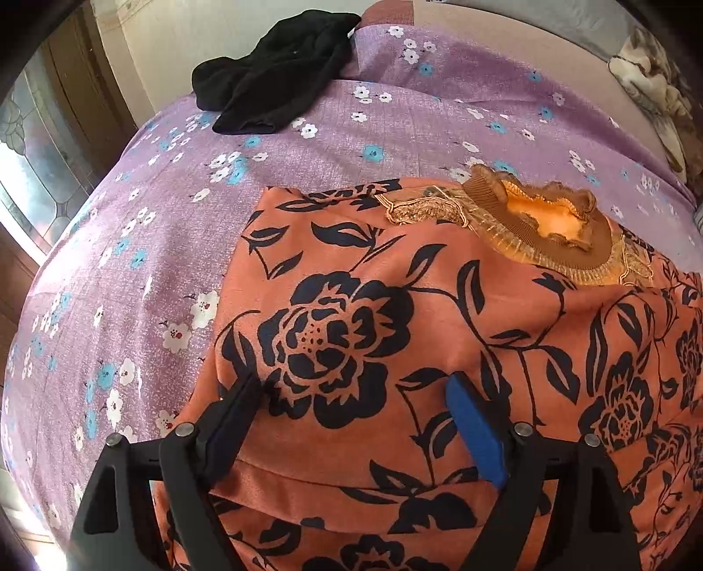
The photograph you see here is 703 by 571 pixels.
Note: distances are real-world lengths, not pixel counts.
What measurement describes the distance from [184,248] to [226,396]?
5.87 inches

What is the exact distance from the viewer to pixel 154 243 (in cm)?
19.3

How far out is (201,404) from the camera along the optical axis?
106 millimetres

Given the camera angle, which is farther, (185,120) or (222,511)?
(185,120)

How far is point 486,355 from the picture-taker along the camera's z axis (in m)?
0.106

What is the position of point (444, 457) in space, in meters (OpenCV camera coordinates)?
(0.039, 0.064, 0.094)

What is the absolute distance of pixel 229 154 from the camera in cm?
25.8

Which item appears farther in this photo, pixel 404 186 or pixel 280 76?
pixel 280 76

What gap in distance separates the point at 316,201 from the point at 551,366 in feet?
0.575

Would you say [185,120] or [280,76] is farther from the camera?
[185,120]

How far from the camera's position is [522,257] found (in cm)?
15.1

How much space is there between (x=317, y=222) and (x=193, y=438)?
0.444ft

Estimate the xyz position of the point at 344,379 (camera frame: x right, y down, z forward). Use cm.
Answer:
(-0.3, 3.2, 10.9)

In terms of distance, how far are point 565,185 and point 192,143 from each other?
48.7 centimetres

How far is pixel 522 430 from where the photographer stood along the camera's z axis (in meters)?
0.067

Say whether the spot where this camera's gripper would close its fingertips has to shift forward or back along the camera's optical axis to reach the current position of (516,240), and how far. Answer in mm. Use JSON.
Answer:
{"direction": "forward", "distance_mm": 26}

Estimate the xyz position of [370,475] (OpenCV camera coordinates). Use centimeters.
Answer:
(0.8, 6.7, 8.8)

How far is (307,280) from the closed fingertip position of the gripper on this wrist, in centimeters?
5.0

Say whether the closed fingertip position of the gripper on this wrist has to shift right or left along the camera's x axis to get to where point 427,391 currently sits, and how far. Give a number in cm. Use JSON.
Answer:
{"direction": "right", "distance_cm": 3.3}

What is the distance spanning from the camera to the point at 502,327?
10.4 cm

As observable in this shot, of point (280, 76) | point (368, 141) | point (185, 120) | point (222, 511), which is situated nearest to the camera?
point (222, 511)

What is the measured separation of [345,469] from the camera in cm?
9.0

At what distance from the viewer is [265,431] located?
0.101m

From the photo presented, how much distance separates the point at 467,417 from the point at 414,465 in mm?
29

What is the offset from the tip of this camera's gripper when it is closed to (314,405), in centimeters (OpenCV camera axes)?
(-1.5, 0.8, -2.5)

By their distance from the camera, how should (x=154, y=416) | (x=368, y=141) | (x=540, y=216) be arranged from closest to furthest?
(x=154, y=416), (x=540, y=216), (x=368, y=141)

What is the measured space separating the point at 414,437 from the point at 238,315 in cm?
10.1
